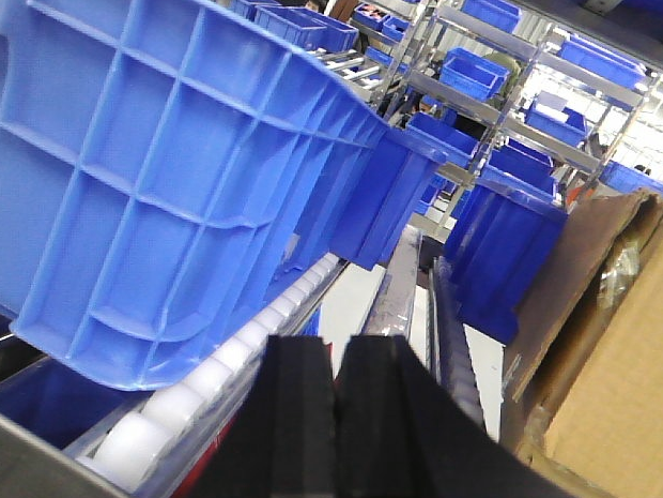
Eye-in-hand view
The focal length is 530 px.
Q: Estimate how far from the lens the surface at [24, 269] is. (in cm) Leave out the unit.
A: 22.7
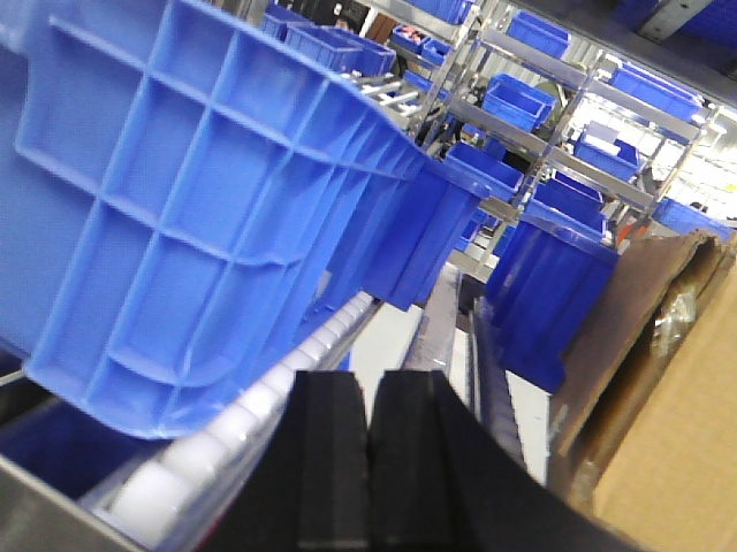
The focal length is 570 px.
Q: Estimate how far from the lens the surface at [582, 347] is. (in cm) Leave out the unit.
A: 49.0
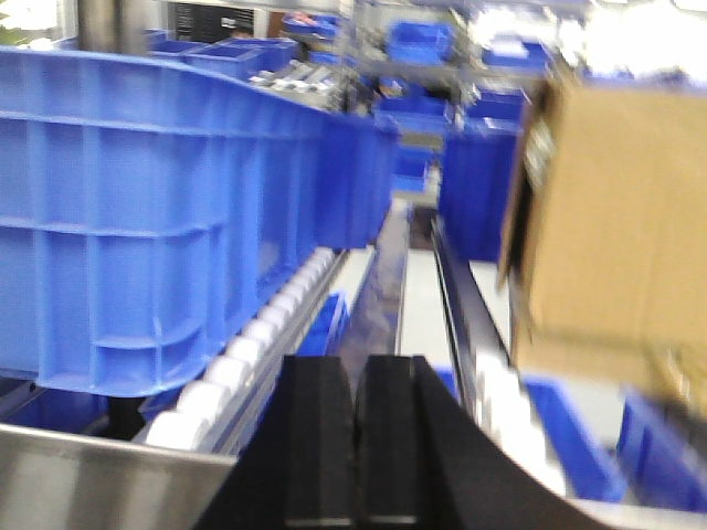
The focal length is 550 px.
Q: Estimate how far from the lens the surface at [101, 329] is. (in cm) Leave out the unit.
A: 25.9
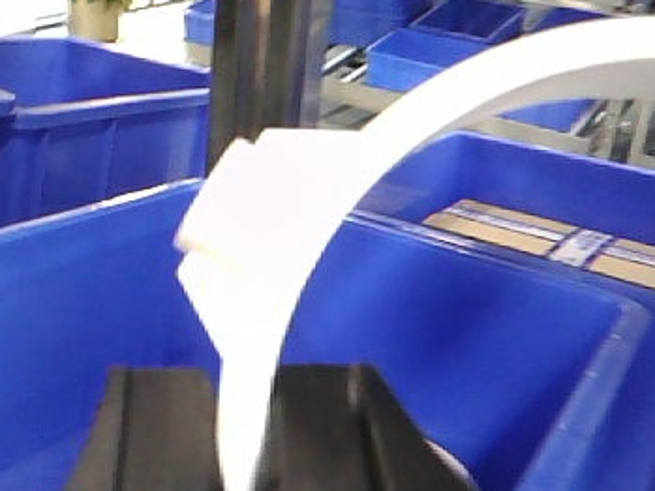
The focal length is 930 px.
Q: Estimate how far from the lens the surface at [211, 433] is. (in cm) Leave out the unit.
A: 9.9
